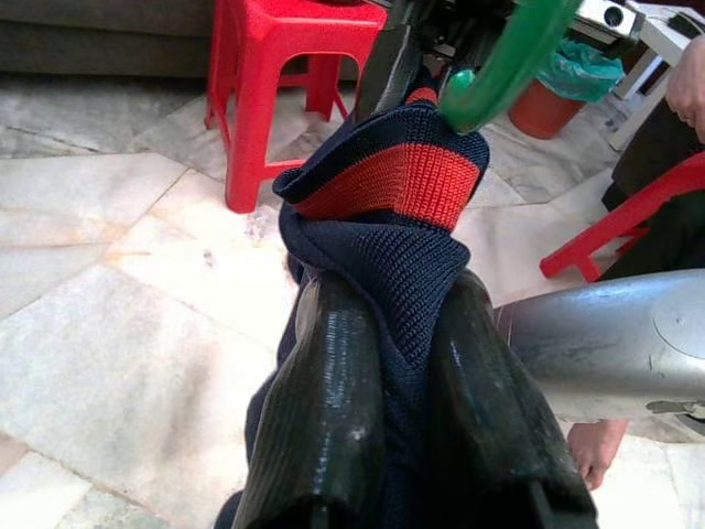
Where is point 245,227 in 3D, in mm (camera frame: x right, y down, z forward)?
(-258, -83, 1024)

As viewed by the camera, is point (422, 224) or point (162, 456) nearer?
point (422, 224)

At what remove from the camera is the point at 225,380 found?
32.07 inches

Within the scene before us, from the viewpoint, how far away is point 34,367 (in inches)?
29.12

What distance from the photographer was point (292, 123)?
4.255 ft

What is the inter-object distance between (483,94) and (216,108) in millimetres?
1163

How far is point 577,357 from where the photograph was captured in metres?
0.270

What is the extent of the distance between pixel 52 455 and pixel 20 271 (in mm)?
353

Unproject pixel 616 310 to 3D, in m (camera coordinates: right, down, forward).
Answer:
(0.153, 0.027, 0.262)

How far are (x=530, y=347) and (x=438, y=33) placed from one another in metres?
0.208

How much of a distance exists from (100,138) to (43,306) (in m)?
0.451

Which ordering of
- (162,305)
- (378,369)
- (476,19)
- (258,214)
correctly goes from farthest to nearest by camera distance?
(258,214) > (162,305) > (476,19) > (378,369)

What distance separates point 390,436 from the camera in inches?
2.45

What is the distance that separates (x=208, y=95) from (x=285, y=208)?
1134 mm

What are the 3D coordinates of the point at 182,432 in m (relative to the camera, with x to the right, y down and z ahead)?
(-0.294, 0.284, 0.746)

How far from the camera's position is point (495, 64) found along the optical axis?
0.206 ft

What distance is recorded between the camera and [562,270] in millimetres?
1218

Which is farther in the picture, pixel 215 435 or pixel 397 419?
pixel 215 435

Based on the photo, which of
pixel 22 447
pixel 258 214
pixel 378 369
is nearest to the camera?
pixel 378 369

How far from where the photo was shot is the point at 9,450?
0.670m

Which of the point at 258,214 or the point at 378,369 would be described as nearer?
the point at 378,369

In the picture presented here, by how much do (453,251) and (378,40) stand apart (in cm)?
11.2

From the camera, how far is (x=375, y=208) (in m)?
0.086
